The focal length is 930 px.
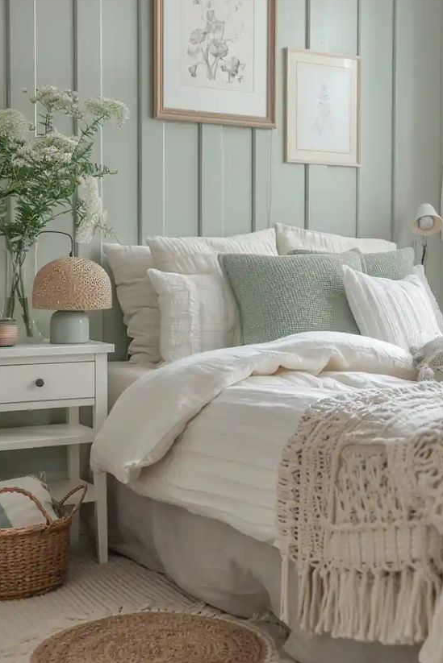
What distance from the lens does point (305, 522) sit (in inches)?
72.9

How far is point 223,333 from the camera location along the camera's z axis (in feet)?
10.2

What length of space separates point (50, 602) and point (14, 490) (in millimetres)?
315

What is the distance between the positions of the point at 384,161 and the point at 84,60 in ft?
4.52

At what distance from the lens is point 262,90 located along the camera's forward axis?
11.9ft

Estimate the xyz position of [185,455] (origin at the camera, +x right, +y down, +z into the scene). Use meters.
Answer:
(-0.09, 0.32, 2.39)

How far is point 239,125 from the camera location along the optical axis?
3.57 meters

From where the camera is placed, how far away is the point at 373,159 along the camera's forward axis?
391cm

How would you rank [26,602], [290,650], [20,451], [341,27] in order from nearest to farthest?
[290,650] < [26,602] < [20,451] < [341,27]

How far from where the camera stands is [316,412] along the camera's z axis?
1.95 meters

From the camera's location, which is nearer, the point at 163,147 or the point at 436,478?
the point at 436,478

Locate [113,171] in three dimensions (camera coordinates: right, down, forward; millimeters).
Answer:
(-381, -563, 3286)

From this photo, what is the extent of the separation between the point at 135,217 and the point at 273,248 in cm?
53

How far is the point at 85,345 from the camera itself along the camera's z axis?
2.87m

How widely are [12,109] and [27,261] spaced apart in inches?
20.0

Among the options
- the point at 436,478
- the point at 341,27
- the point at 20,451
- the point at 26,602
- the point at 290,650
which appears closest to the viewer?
the point at 436,478

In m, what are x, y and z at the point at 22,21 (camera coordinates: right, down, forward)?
(-0.67, -1.05, 3.15)

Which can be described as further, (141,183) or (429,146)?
(429,146)

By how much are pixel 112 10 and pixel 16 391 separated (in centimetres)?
145

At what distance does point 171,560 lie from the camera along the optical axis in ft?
8.40

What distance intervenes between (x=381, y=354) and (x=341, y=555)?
1.01 m

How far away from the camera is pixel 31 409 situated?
9.43ft

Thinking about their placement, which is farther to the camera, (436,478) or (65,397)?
(65,397)
